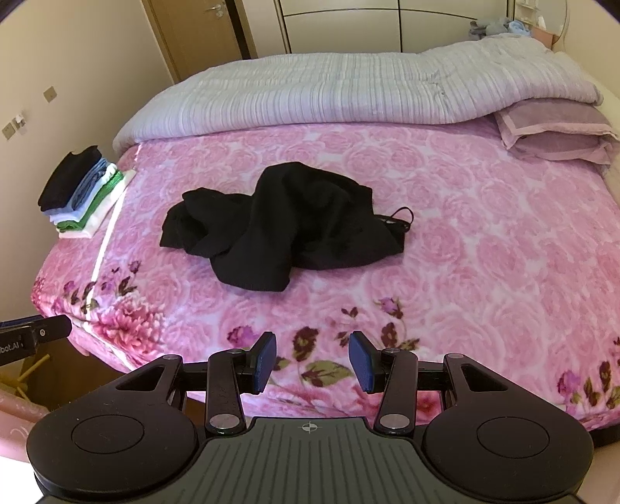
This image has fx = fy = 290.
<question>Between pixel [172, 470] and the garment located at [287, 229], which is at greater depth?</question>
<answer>I'd go with the garment located at [287, 229].</answer>
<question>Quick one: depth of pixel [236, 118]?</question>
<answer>Roughly 88.4 cm.</answer>
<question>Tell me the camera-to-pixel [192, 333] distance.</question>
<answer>I'd estimate 51.3 cm.</answer>
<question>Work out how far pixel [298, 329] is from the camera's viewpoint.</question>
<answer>Depth: 48.7 cm.</answer>
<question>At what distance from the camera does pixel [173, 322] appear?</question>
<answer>53.0 cm or so.</answer>
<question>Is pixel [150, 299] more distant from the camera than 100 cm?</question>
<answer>No</answer>
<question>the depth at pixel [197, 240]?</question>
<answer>I'd estimate 57.6 cm.</answer>
